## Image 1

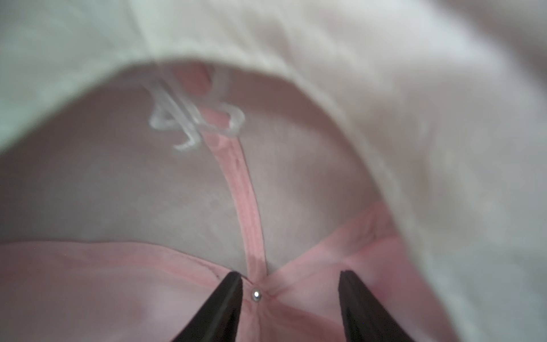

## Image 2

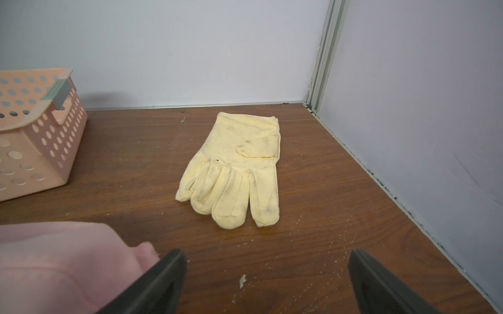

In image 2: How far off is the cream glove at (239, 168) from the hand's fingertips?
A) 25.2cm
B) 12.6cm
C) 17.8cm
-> C
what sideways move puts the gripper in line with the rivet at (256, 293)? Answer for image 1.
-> 1.7cm left
